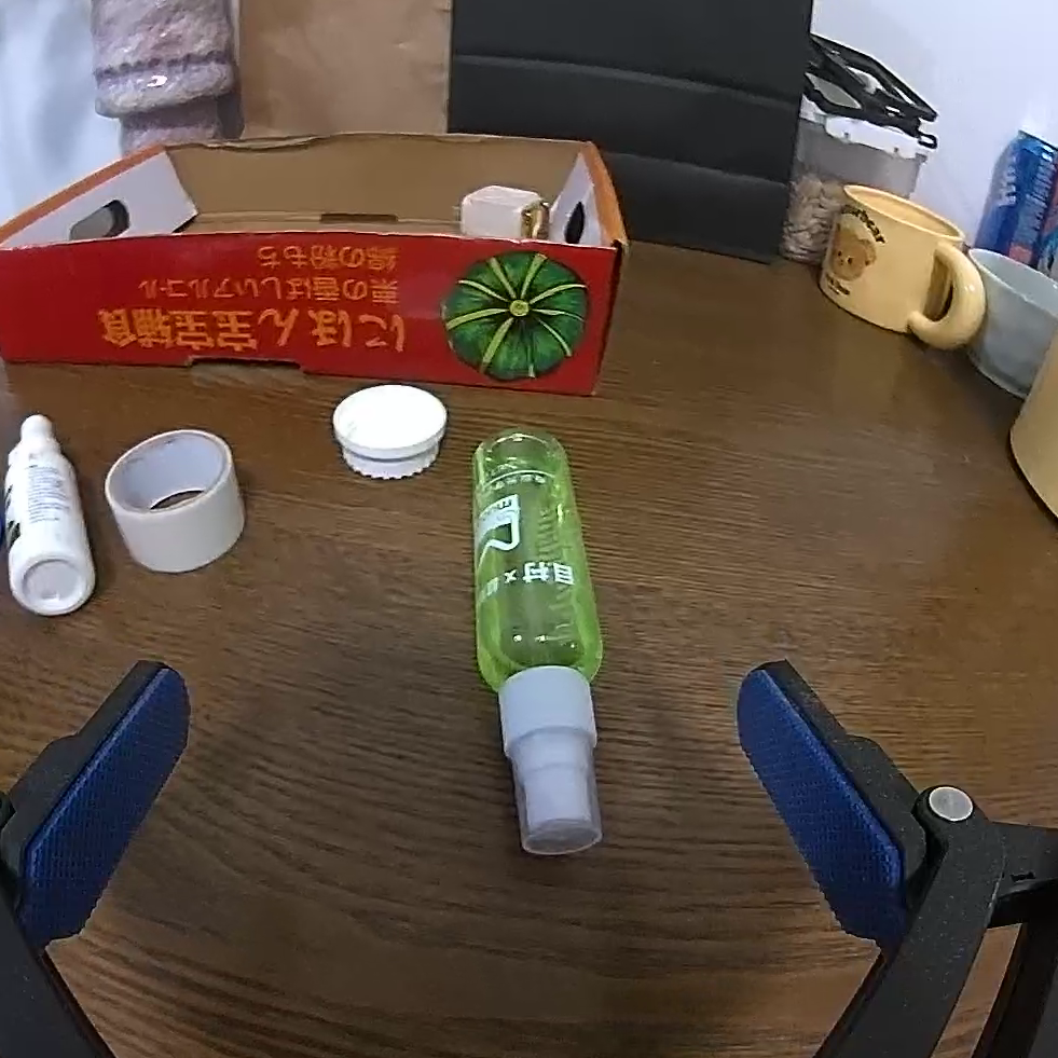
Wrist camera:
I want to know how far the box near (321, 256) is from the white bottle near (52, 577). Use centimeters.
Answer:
15.7 cm.
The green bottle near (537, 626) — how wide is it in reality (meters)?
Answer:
0.030 m.
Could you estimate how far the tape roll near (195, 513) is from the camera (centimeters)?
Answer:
18.8 cm.
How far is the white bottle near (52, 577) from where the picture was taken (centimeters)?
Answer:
17.1 cm.
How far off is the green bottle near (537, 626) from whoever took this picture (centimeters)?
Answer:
15.3 cm.
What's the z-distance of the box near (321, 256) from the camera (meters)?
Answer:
0.250 m.
